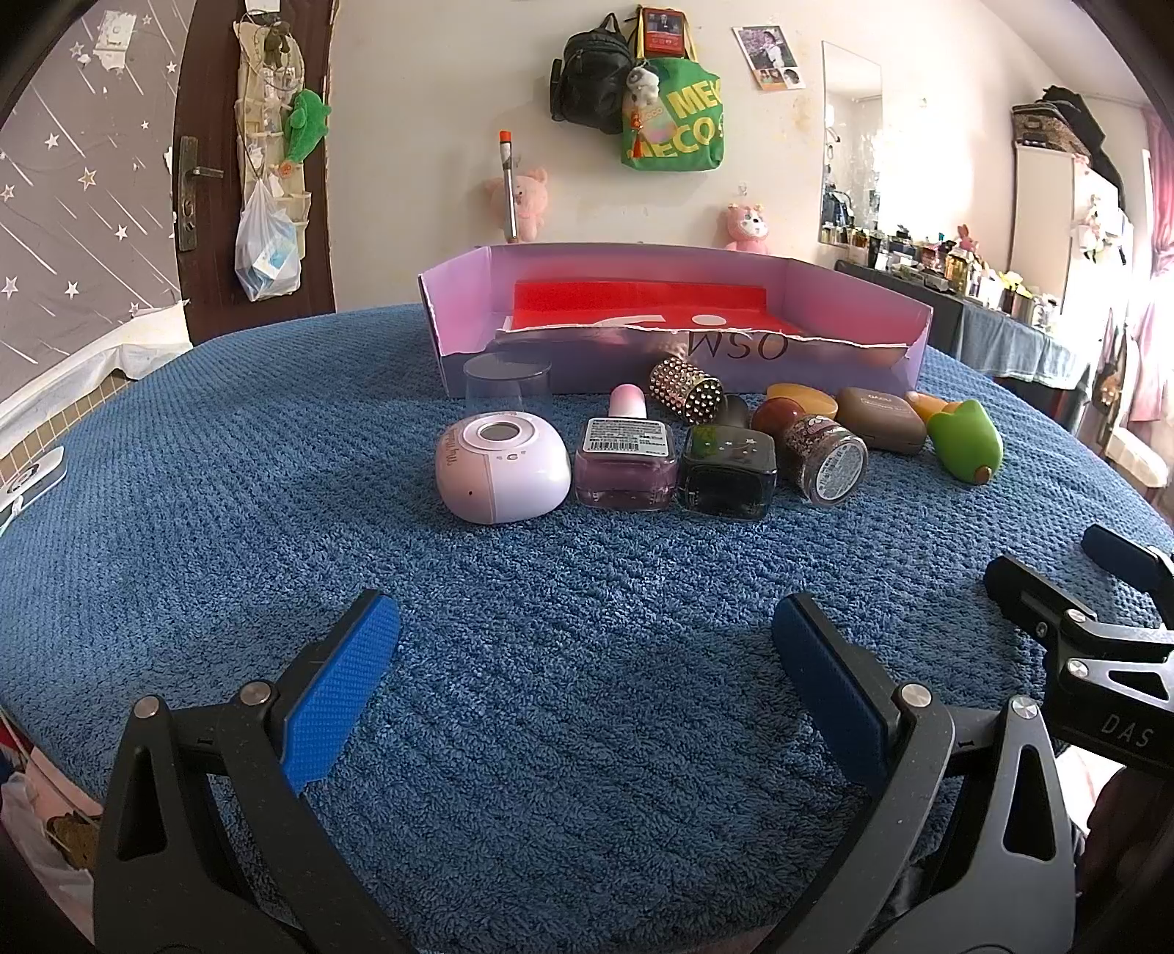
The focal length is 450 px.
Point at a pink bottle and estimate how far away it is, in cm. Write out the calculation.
Location: (625, 459)
Opposite edges: (580, 443), (675, 451)
Apparent size = sqrt((675 - 580)^2 + (451 - 443)^2) = 95 px
Physical size ≈ 3.2 cm
Depth = focal length * physical size / apparent size = 450 * 3.2 / 95 = 15.2 cm
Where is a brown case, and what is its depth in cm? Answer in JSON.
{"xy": [882, 419], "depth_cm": 18.6}
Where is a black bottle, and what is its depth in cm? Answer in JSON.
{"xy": [727, 461], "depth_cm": 14.4}
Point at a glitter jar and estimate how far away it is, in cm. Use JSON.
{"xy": [821, 455], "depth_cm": 14.6}
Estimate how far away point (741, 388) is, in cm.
24.0
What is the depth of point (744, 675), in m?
0.096
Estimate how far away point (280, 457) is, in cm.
17.8
